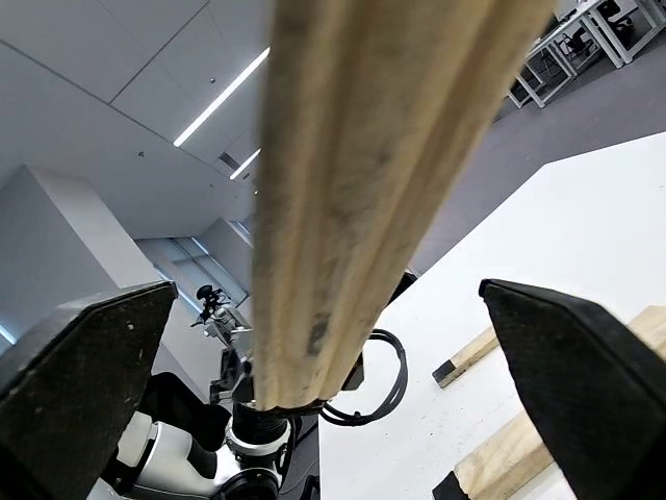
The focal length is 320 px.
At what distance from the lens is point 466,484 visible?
0.838 feet

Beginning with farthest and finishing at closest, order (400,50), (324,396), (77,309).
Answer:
(324,396) > (77,309) > (400,50)

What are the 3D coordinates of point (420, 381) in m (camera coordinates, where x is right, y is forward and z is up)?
(0.128, 0.444, -0.158)

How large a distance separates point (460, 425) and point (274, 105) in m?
0.378

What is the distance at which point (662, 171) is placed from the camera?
39.8 centimetres

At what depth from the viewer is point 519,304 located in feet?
0.257

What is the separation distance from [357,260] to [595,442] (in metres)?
0.057

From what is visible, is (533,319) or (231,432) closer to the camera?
(533,319)

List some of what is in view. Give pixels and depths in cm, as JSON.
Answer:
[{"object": "leg", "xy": [364, 188], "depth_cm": 5.8}]

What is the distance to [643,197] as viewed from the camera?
390 mm

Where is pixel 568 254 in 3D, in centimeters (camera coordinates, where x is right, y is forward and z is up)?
(31.8, 42.1, 1.9)

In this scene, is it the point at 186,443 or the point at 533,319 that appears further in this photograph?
the point at 186,443

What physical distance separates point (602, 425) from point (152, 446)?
36.3 centimetres

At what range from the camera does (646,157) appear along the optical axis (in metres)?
0.443

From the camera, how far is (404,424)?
0.402m

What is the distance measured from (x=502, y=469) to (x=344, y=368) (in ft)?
0.680

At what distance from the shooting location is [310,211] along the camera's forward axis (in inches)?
2.44

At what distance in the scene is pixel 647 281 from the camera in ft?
0.985
